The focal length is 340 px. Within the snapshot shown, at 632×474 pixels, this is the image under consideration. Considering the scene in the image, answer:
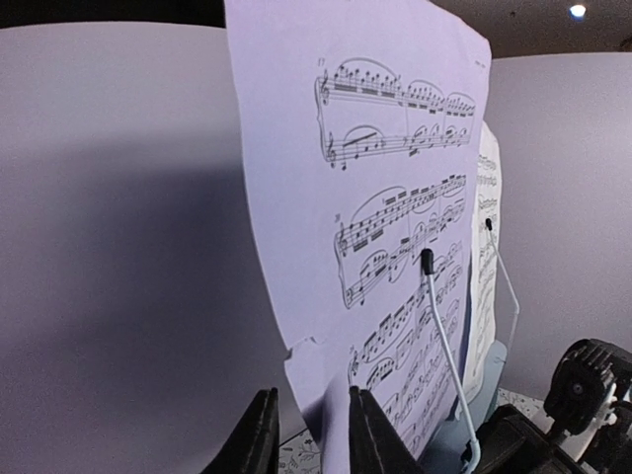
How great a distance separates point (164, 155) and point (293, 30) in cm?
47.5

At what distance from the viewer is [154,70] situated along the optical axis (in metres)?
0.447

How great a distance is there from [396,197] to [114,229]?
45.8cm

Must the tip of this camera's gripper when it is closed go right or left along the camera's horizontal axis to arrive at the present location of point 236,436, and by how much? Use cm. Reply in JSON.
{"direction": "left", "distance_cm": 1.8}

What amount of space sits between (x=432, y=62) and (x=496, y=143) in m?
0.304

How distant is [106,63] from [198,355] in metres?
0.522

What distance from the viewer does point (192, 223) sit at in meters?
0.539

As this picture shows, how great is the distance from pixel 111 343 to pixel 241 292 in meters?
0.263

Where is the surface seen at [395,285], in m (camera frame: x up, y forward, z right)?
(-0.022, 0.134, 0.034)

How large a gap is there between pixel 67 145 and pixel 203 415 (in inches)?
21.90

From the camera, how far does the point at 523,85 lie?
691mm

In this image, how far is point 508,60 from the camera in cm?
70.4

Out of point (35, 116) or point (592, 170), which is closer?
point (35, 116)

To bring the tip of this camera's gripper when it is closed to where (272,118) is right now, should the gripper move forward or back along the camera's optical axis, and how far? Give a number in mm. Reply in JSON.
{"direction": "back", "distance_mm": 18}

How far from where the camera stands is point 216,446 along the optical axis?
0.623 m

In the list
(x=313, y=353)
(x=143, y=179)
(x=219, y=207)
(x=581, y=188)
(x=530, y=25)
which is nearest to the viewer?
(x=313, y=353)

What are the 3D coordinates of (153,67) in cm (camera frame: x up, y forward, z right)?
(25.9, 44.5, -25.0)

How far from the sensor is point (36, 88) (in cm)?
32.5

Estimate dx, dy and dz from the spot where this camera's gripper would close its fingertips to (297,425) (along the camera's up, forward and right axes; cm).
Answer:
(-45.1, 68.9, -4.0)

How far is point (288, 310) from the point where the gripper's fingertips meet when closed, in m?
0.035

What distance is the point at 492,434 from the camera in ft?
0.611

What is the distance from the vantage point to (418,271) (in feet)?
0.503

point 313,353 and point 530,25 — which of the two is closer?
point 313,353

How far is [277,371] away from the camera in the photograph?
725 mm

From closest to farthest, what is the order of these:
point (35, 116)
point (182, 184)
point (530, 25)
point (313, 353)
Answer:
1. point (313, 353)
2. point (35, 116)
3. point (182, 184)
4. point (530, 25)

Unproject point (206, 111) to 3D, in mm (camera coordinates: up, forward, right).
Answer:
(205, 526, -179)

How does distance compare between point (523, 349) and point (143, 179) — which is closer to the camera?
point (143, 179)
